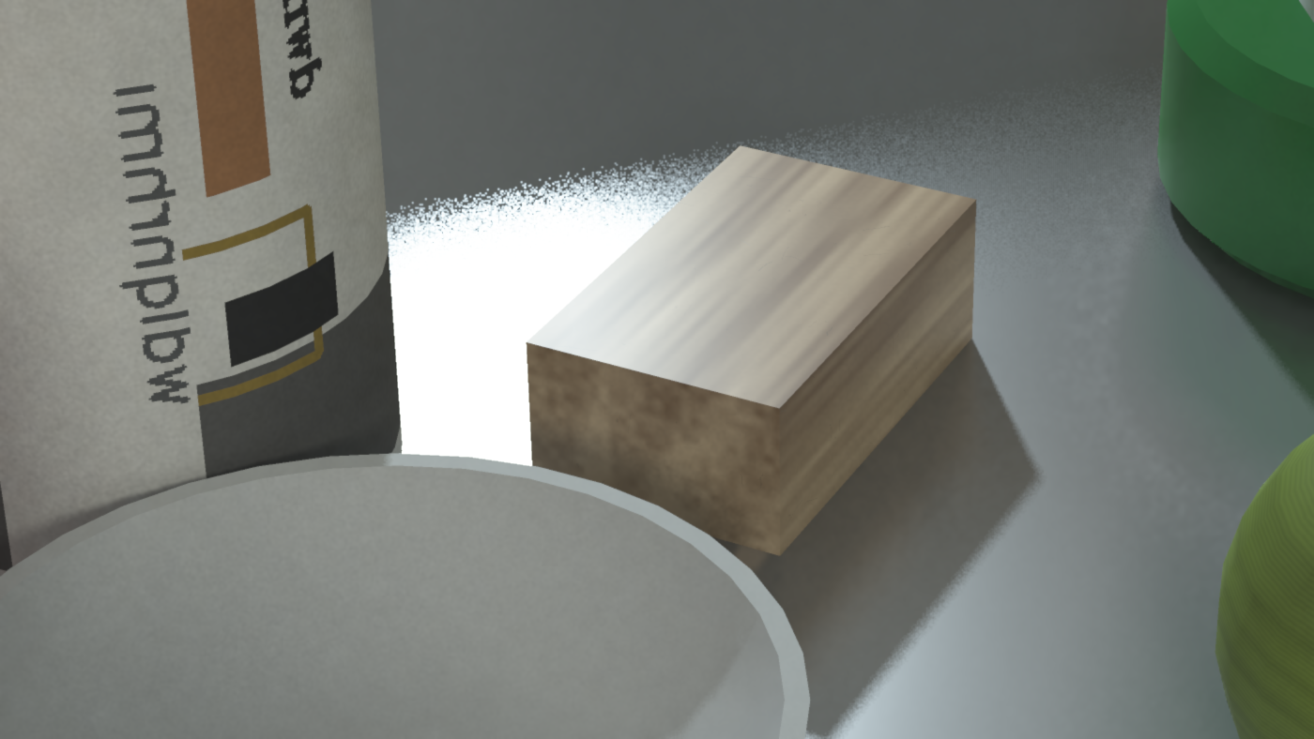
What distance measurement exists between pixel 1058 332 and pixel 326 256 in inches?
5.00

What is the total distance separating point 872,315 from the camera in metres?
0.477

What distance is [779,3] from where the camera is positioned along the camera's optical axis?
2.028 feet

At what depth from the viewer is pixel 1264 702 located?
39.0 cm

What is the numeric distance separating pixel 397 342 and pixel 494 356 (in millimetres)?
16

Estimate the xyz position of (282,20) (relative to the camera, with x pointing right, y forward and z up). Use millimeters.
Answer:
(-46, 422, 43)

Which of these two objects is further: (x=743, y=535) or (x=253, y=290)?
(x=743, y=535)

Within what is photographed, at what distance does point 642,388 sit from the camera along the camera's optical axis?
464 millimetres

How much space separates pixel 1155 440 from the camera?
1.607 ft

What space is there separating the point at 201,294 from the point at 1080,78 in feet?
0.686

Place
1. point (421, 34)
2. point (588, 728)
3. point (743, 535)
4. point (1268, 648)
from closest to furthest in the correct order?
point (1268, 648), point (588, 728), point (743, 535), point (421, 34)

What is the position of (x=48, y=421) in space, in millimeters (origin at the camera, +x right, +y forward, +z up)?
(-78, 438, -7)

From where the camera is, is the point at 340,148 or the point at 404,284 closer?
the point at 340,148

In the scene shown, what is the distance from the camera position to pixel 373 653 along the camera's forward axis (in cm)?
43.9

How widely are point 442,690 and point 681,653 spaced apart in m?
0.033

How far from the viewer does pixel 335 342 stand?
451 mm

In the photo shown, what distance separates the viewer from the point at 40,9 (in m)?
0.407

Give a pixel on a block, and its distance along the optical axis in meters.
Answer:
(756, 343), 0.469 meters
